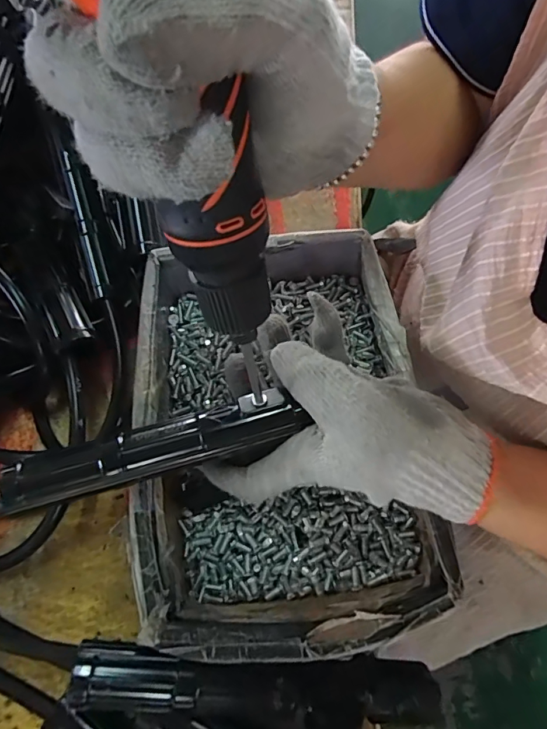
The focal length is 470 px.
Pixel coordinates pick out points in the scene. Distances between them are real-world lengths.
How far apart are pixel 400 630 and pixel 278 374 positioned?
14.3 centimetres

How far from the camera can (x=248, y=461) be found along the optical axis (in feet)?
0.884

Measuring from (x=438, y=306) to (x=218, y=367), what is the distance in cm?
16.1

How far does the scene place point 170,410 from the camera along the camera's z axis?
1.122ft

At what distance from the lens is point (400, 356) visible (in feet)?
1.038

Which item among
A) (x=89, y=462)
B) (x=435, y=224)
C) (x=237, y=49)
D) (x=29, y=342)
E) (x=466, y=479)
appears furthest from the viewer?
(x=29, y=342)

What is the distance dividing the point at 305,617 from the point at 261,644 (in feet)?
0.086

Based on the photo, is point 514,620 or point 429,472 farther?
point 514,620

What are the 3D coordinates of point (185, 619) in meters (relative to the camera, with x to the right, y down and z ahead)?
(-0.046, 0.134, 0.257)

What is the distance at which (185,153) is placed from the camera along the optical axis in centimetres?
12.6

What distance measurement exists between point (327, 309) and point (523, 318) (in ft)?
0.350

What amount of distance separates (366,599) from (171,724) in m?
0.121

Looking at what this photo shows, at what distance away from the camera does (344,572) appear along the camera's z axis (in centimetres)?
28.5

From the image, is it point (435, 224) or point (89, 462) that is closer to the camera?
point (89, 462)

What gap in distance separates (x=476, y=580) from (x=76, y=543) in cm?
32.1

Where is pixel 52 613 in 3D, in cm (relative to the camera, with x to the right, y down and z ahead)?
(-13.8, 15.5, 30.5)

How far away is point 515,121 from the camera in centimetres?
21.6

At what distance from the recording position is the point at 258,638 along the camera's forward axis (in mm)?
245

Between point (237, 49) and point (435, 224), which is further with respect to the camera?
point (435, 224)

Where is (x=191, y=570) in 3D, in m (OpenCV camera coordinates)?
(-0.049, 0.124, 0.291)

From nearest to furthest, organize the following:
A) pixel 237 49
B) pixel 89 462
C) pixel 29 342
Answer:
1. pixel 237 49
2. pixel 89 462
3. pixel 29 342

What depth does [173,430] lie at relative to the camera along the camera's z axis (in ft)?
0.840

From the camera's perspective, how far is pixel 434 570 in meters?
0.264
